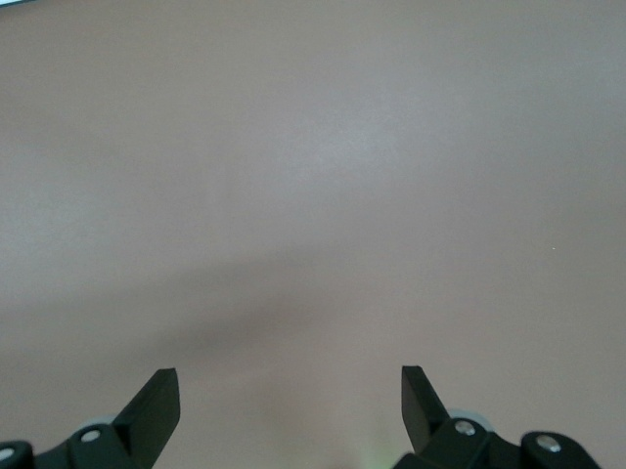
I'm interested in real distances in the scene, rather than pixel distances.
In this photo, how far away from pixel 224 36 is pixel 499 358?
72.2 centimetres

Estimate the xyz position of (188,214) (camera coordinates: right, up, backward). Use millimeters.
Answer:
(-215, 36, -638)

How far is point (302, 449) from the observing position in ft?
2.238

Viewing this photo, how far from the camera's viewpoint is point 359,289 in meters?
0.654

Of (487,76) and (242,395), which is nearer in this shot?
(487,76)

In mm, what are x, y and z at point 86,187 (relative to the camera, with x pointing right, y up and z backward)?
(-384, 82, -630)

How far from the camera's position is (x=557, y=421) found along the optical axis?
679 millimetres

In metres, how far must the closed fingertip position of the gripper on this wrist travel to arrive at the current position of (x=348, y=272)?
0.492

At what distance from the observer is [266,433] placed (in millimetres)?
679

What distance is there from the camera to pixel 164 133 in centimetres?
62.4

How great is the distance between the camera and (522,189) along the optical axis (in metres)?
0.642

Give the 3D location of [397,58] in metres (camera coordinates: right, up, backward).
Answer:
(0.135, 0.292, -0.617)

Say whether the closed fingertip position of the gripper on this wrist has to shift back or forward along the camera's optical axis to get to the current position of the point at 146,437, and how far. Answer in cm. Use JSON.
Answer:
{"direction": "back", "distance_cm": 4.3}

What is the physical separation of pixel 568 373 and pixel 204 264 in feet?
2.214

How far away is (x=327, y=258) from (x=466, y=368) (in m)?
0.318

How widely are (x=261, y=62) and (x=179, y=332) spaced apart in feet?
1.574

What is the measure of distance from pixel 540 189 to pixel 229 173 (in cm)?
52.9

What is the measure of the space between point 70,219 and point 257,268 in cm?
32.7

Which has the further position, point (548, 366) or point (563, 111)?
point (548, 366)

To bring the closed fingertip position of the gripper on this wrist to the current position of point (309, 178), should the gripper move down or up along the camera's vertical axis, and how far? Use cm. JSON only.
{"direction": "up", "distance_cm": 15.7}

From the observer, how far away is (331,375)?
0.669 metres

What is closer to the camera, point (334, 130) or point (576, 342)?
point (334, 130)

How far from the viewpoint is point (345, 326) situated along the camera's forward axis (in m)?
0.660

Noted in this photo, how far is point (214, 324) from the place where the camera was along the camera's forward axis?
658 millimetres

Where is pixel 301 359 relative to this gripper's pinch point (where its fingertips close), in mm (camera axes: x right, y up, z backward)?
(-13, -157, -502)
